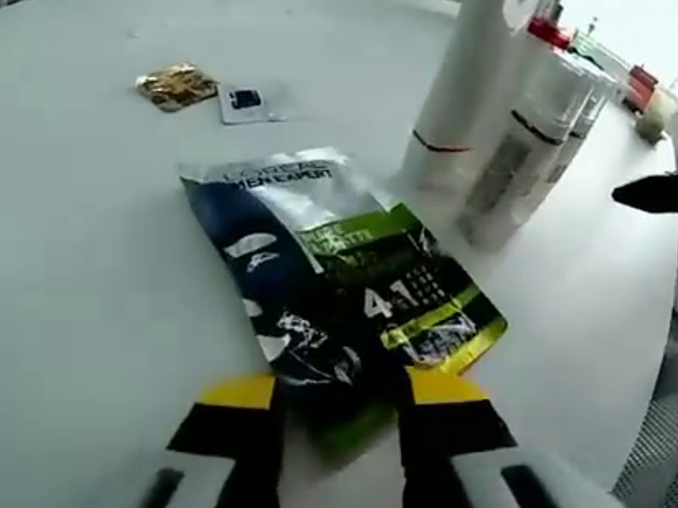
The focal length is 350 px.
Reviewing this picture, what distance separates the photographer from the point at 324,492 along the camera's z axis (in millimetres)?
107

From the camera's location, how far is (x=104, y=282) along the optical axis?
13.4 centimetres

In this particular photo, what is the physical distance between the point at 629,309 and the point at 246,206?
0.933ft

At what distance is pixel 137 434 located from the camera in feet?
0.335

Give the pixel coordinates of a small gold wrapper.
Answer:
(177, 86)

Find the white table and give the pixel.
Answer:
[5,264]

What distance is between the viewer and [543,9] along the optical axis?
0.476 feet

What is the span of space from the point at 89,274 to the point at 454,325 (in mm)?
175

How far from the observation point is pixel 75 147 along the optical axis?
0.177 metres

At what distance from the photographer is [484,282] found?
186 mm

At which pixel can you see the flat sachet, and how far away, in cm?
(343, 272), 16.2 cm

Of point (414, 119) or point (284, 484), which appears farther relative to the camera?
point (414, 119)

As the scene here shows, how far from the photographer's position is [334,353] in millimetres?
137

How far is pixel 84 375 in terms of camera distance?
108mm

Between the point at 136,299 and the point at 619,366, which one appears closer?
the point at 136,299

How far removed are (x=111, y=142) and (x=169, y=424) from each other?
0.180m

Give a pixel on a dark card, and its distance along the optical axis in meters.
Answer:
[246, 103], 0.245 meters

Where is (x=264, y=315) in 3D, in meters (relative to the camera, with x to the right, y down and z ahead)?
(-0.031, 0.026, 0.141)

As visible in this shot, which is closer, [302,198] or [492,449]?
[492,449]

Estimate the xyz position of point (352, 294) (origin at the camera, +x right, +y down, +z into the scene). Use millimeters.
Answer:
(6, 18, 156)

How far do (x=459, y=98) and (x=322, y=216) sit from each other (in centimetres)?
10.2
